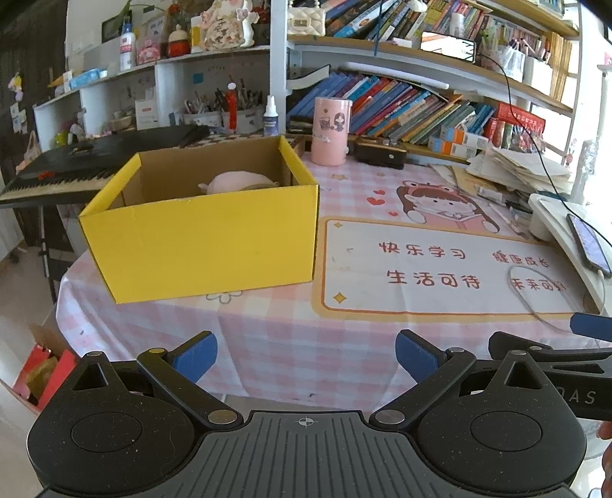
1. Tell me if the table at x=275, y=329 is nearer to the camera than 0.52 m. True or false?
true
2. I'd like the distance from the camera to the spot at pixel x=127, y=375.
0.080 m
